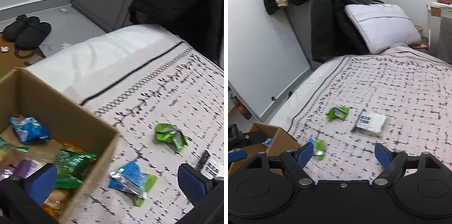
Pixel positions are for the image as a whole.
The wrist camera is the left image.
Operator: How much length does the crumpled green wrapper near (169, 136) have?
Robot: ~0.061 m
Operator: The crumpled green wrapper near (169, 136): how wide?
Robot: ~0.031 m
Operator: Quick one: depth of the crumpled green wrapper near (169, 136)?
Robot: ~0.336 m
